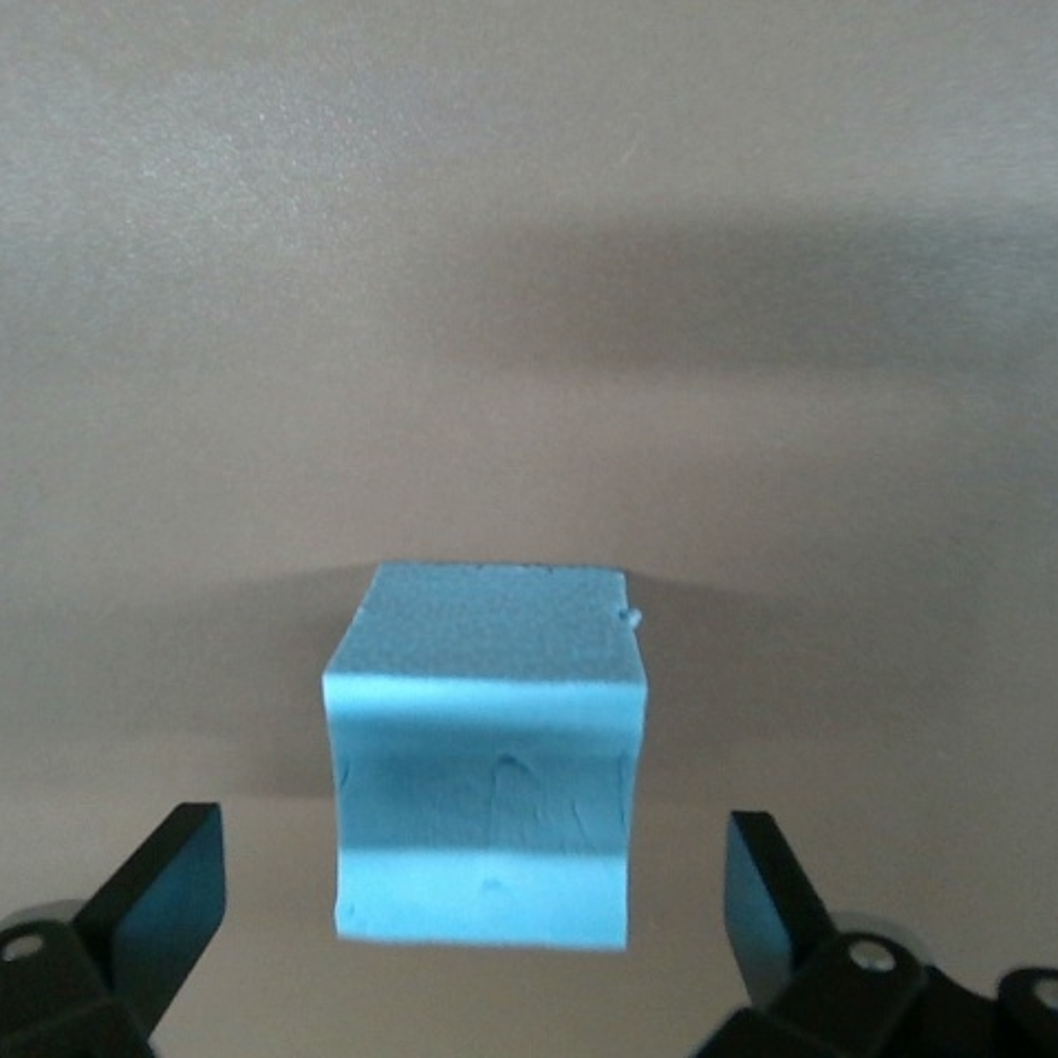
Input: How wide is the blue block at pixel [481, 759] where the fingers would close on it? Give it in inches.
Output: 2.1 in.
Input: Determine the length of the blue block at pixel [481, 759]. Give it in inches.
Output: 3.1 in.
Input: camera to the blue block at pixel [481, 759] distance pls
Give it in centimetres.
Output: 15.0 cm.
